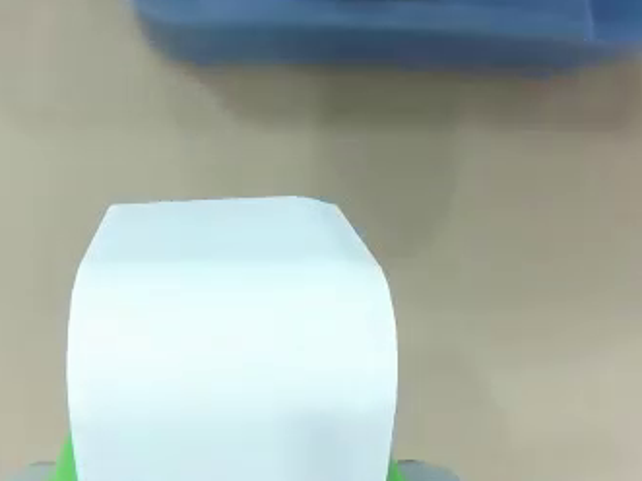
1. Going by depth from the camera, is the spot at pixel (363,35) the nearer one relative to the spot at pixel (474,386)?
yes
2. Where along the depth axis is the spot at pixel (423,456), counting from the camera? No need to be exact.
36 centimetres
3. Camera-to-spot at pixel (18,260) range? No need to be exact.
34 centimetres
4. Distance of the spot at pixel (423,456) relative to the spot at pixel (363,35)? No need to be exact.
22 centimetres
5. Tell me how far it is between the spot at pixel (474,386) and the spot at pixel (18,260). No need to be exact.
25 centimetres
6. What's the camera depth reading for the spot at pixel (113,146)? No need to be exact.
35 centimetres
